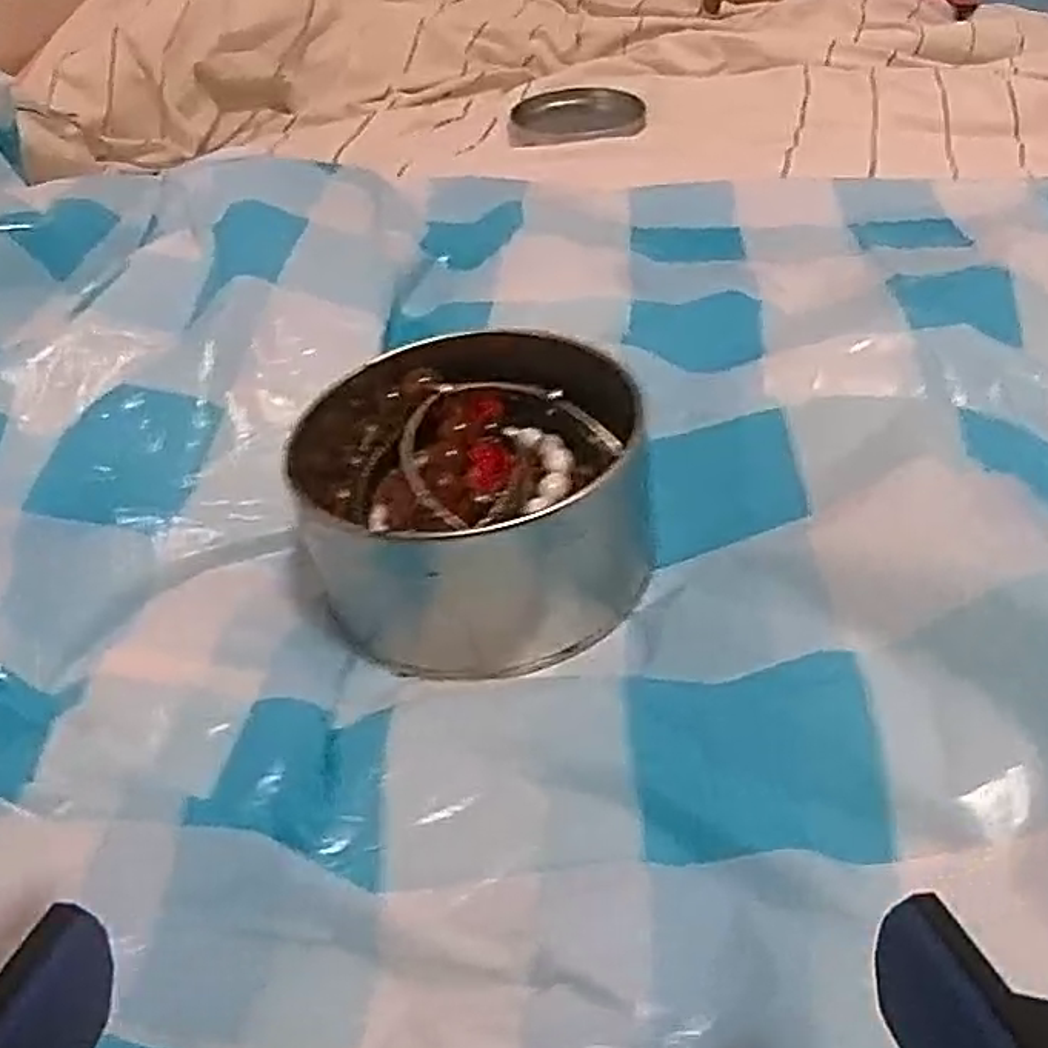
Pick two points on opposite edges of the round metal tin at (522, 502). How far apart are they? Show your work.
Real size ≈ 8.8 cm
Edges: (294, 517), (647, 495)
Size in pixels = sqrt((647 - 294)^2 + (517 - 495)^2) = 354 px
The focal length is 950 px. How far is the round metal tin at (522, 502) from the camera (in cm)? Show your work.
Depth = focal length * real size / size in pixels = 950 * 8.8 / 354 = 23.6 cm
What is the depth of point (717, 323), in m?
0.352
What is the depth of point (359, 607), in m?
0.245
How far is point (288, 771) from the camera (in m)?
0.227
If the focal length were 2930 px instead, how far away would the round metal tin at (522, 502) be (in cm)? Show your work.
Depth = focal length * real size / size in pixels = 2930 * 8.8 / 354 = 72.8 cm
